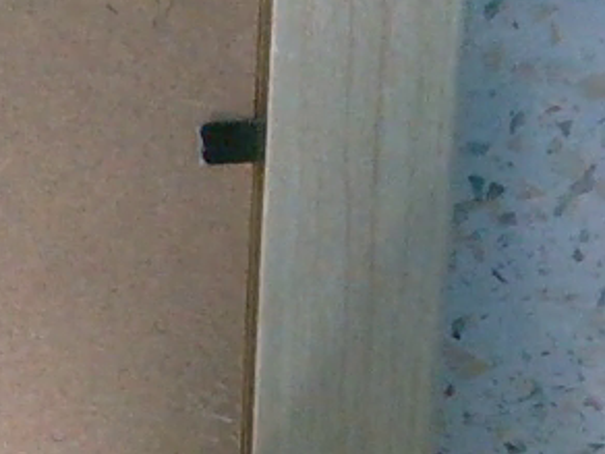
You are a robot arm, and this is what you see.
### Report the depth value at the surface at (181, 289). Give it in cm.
about 10.6 centimeters

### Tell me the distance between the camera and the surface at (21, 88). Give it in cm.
about 10.6 centimeters

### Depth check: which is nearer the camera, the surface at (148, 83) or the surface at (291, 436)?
the surface at (291, 436)

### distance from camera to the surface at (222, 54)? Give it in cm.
about 10.4 centimeters

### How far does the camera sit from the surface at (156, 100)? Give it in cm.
about 10.5 centimeters

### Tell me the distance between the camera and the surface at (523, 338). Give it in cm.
about 10.2 centimeters

